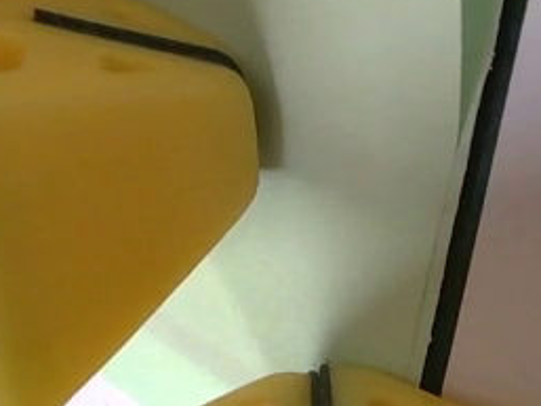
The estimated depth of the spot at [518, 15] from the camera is 7.1 cm.
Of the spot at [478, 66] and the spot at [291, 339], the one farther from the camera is the spot at [291, 339].
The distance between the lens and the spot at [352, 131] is 8.5 cm.
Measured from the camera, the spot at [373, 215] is 8.7 cm away.
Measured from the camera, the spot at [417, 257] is 8.5 cm away.
